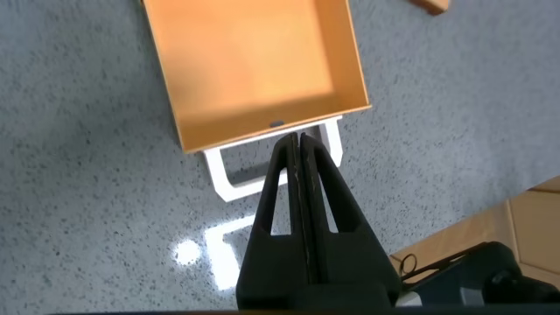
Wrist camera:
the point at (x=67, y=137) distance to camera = 26.0 centimetres
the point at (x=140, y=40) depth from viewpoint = 28.0 centimetres
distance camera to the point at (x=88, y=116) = 26.6 centimetres
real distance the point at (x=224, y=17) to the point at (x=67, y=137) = 19.4 centimetres
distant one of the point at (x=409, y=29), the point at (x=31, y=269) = The point at (x=409, y=29)
